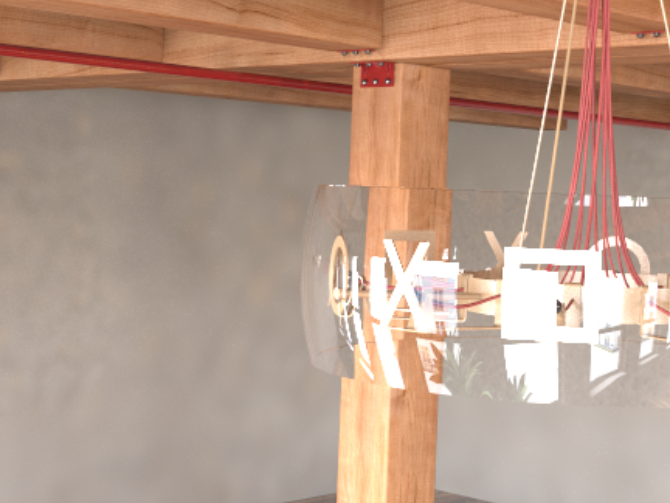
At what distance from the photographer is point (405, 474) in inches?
224

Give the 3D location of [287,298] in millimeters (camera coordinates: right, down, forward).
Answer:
(-376, 383, 11378)

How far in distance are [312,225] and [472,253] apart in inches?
12.4

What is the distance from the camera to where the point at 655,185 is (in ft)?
33.9

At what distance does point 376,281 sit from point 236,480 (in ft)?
31.7

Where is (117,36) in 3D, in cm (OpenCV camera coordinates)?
(-98, -98, 637)

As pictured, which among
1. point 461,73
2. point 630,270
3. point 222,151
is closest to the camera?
point 630,270

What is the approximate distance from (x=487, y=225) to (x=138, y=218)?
29.4ft

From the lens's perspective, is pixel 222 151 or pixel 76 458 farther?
pixel 222 151

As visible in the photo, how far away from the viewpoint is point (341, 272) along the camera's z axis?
67.1 inches

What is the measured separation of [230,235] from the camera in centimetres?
1095

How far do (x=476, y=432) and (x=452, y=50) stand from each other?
695 centimetres

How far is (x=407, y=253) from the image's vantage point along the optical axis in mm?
1613

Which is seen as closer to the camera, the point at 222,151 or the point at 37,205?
the point at 37,205

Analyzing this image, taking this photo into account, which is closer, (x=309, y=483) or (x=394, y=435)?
(x=394, y=435)

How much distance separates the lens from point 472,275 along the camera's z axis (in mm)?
1559

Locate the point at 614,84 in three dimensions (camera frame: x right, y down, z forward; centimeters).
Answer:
(136, -81, 656)

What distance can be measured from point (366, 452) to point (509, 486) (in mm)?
5992

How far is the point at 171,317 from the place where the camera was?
34.8ft

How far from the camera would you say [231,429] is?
1107 centimetres

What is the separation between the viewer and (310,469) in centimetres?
1166

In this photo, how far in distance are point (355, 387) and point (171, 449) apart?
5199 mm

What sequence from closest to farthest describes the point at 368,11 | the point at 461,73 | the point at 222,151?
the point at 368,11
the point at 461,73
the point at 222,151
